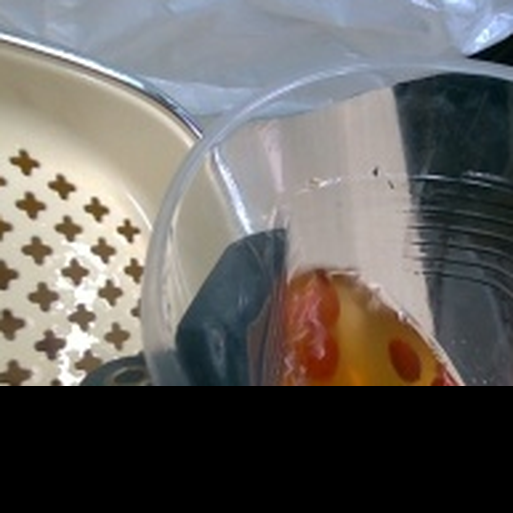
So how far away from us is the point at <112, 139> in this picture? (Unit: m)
0.179 m
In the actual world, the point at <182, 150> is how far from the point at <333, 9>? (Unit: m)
0.068 m
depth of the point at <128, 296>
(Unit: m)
0.176 m
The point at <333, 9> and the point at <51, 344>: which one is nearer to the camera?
The point at <51, 344>
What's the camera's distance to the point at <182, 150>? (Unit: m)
0.181 m
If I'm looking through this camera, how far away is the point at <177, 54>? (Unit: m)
0.217 m
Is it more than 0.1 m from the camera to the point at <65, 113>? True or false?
True
